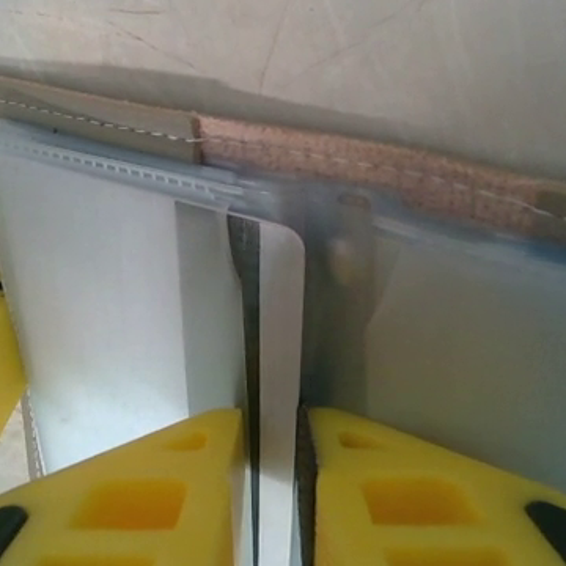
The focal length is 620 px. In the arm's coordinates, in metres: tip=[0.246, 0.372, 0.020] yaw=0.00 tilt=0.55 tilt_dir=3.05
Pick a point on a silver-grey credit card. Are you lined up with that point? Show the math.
Silver-grey credit card: at (279, 301)
Where the gripper would land: (272, 439)
Gap right in the picture ≈ 0.001 m
Gap up in the picture ≈ 0.024 m
Picture right, in the arm's axes = (cos(yaw), sin(yaw)) = (cos(0.00), sin(0.00)) = (1.000, 0.000)
Picture up, in the arm's axes = (-sin(yaw), cos(yaw)) = (0.000, 1.000)
Move = gap right · picture right + gap up · picture up = 0.001 · (1.000, 0.000) + 0.024 · (0.000, 1.000) = (0.001, 0.024) m
Target = tip + move = (0.246, 0.372) + (0.001, 0.024) = (0.247, 0.396) m
Distance to move = √(0.001² + 0.024²) = 0.024 m
Lined up (within 0.02 m)? 0.024 ≥ 0.02, so no
